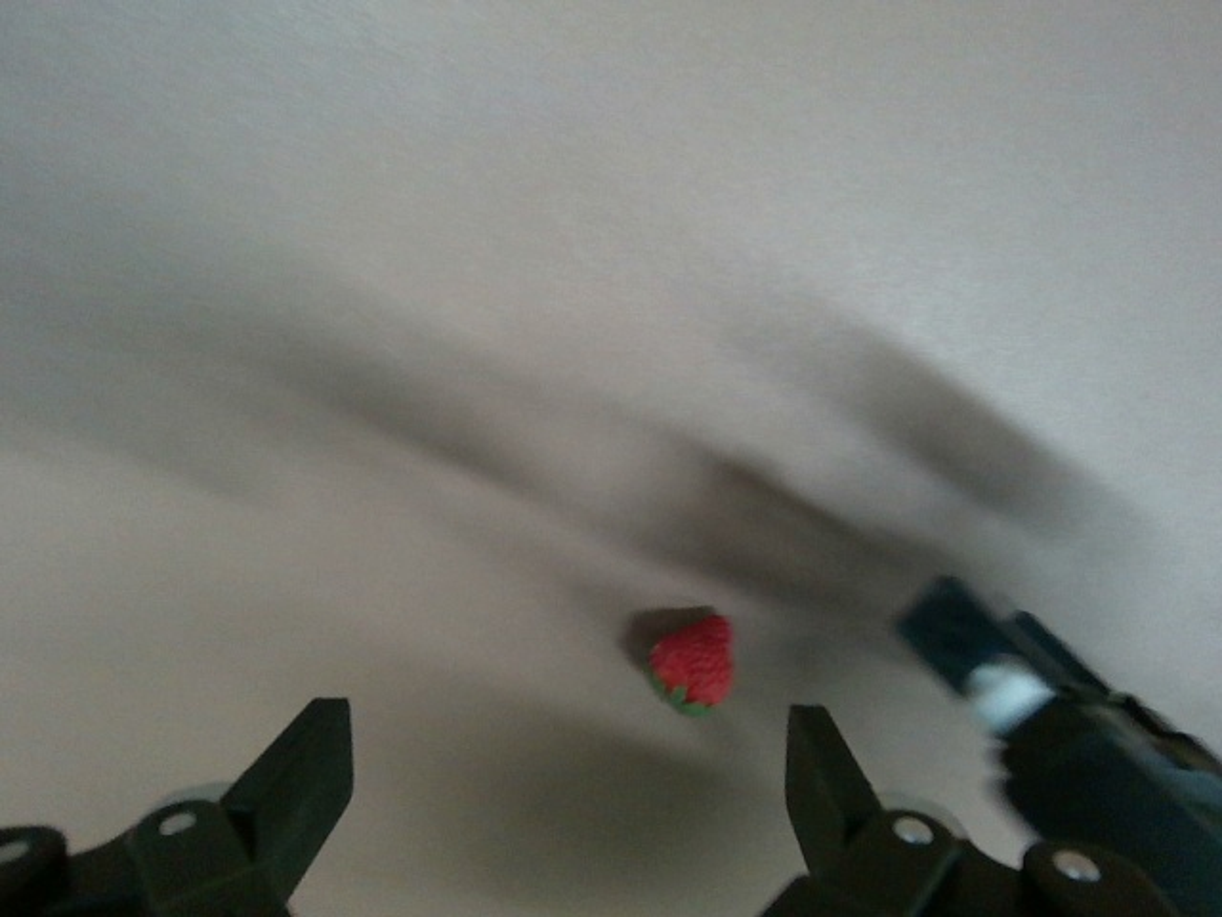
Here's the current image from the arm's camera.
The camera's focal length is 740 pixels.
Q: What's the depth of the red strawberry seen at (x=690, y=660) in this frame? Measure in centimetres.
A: Roughly 27.1 cm.
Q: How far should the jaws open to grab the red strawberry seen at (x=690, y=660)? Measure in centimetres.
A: Roughly 3.0 cm.
